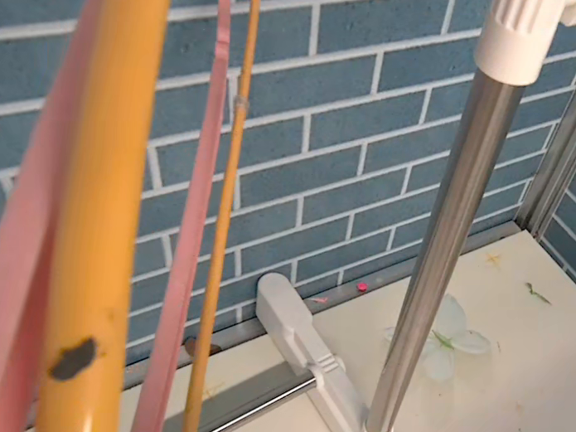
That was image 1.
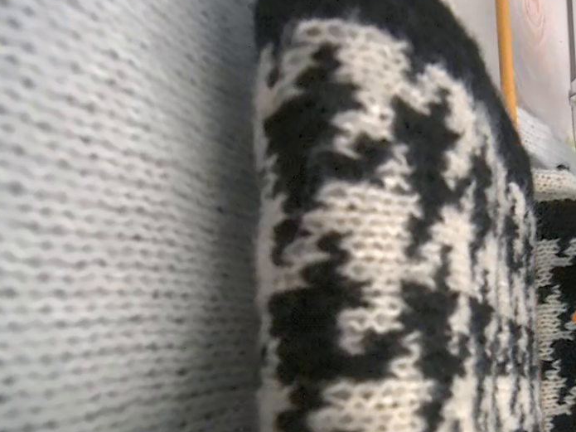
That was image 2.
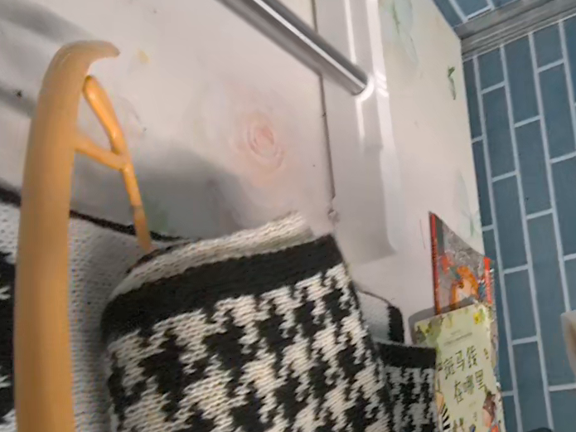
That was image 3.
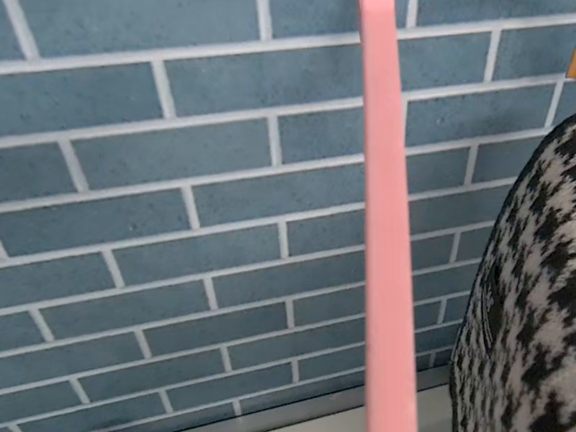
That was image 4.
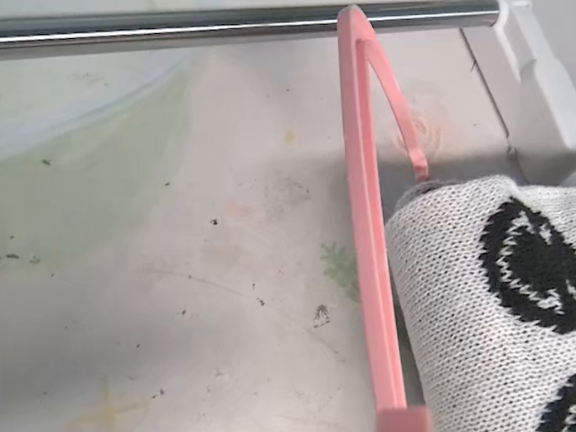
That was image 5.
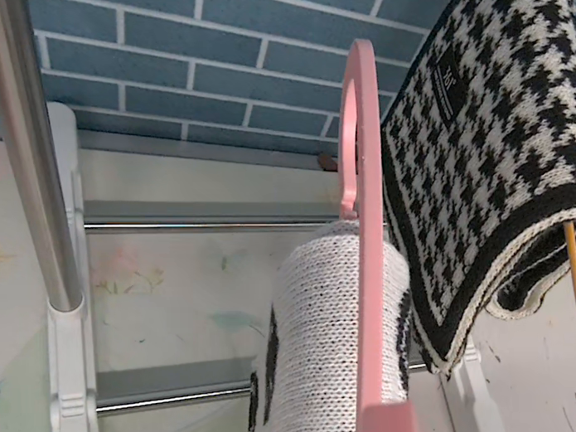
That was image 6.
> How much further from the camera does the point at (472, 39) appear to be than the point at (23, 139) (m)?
0.069 m.
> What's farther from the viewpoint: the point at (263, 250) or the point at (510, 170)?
The point at (263, 250).
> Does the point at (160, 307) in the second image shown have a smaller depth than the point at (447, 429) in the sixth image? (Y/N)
Y.
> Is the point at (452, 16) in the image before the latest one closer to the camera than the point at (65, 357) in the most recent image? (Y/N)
Y.
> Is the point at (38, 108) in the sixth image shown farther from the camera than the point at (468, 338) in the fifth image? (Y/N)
Y.
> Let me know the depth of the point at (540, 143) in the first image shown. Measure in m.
0.645 m.
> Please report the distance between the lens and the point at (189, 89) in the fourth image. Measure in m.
0.362 m.
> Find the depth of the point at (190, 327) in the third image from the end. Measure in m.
0.483 m.
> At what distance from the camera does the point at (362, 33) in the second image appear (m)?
0.078 m.
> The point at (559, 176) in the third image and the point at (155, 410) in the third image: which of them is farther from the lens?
The point at (559, 176) in the third image.
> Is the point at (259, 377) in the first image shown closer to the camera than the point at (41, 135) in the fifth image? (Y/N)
N.
